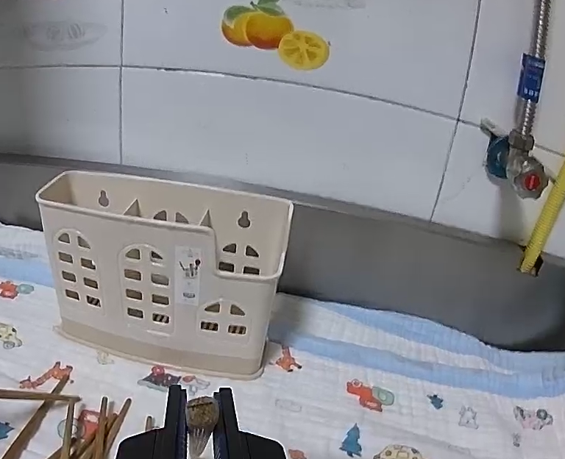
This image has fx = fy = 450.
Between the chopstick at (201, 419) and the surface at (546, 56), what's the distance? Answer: 17.1 inches
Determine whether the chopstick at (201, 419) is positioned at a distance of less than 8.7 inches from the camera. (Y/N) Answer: Y
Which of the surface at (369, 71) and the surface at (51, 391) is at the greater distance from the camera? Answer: The surface at (369, 71)
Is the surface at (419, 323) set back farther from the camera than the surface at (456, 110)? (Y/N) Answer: Y
